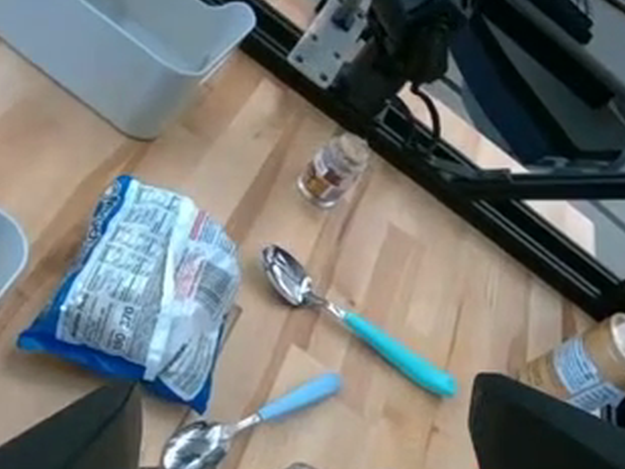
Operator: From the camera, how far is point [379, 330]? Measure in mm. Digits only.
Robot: 524
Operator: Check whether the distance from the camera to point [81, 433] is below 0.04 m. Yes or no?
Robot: no
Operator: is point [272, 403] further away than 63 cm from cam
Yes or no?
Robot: no
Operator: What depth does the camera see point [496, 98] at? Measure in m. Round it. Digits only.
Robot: 1.86
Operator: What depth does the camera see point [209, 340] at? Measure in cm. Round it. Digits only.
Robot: 39
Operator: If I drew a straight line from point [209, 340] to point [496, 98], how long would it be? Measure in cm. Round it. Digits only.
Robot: 163
